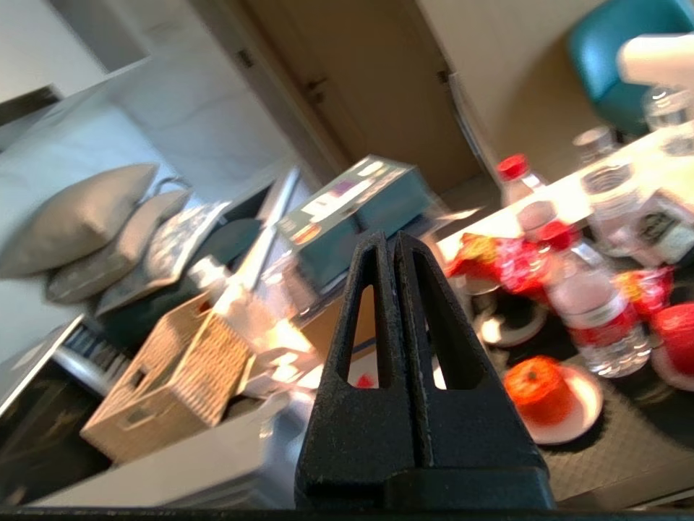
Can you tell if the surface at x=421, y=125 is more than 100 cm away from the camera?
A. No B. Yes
B
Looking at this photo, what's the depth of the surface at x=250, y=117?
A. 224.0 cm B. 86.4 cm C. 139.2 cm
A
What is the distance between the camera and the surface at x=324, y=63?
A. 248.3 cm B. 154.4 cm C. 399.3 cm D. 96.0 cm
A
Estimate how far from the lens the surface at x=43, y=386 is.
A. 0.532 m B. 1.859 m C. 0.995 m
C
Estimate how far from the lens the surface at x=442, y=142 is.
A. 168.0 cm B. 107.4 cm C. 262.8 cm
C
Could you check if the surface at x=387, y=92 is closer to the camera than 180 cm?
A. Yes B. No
B
